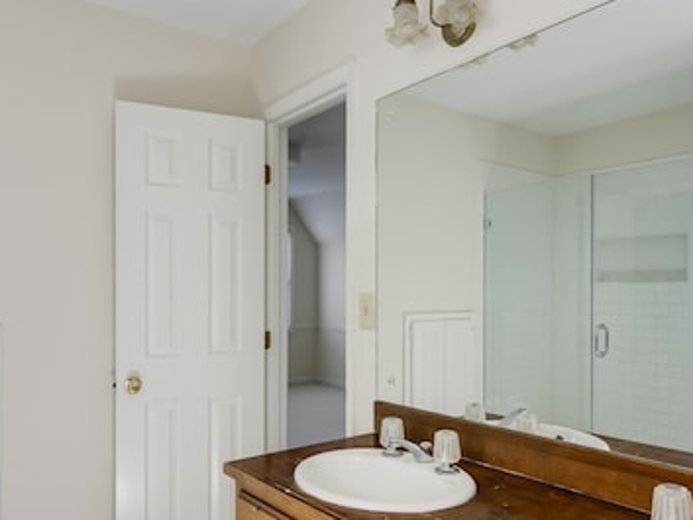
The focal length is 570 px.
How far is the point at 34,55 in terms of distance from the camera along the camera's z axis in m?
2.15

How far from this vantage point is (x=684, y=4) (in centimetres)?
115

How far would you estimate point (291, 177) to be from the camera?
5892 millimetres

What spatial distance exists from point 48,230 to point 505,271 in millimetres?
1645

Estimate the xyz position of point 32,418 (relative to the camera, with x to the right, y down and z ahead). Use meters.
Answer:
(-1.14, 0.58, 2.07)

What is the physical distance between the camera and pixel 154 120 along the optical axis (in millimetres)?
2275

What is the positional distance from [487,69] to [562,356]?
30.2 inches

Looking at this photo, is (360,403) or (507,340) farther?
(360,403)

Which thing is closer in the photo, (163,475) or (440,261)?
(440,261)

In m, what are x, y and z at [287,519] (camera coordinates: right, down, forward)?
(-0.13, 0.58, 1.24)

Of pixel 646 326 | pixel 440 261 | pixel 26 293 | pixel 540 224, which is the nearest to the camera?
pixel 646 326

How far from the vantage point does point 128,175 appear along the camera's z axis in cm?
222

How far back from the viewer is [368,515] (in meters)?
1.10

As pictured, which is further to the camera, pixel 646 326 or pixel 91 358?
pixel 91 358

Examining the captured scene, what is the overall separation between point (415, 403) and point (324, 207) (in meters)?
5.53

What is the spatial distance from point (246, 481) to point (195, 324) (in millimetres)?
1030

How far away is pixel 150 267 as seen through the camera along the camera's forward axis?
2239mm

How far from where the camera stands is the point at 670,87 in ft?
3.92

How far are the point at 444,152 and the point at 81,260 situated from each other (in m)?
1.42

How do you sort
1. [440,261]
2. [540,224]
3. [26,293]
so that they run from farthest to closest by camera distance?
[26,293] > [440,261] > [540,224]

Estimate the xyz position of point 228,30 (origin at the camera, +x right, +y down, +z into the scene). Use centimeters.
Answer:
(-49, -96, 249)

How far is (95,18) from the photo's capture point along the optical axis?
7.48 feet

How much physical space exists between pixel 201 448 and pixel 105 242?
90 cm
